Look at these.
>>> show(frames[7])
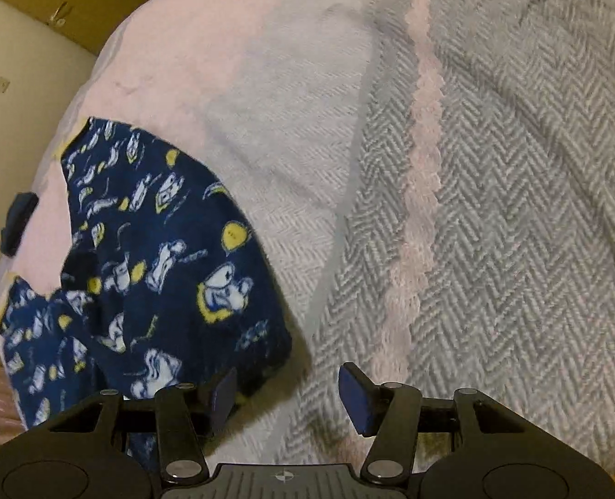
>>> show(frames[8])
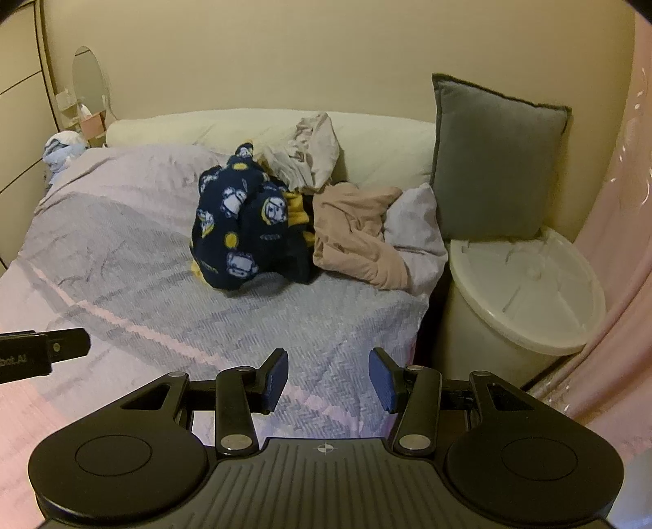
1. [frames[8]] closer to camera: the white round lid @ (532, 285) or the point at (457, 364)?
The white round lid @ (532, 285).
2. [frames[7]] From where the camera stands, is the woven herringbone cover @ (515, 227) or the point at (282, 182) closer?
Looks like the woven herringbone cover @ (515, 227).
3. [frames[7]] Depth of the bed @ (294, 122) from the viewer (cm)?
Somewhere near 28.8 cm.
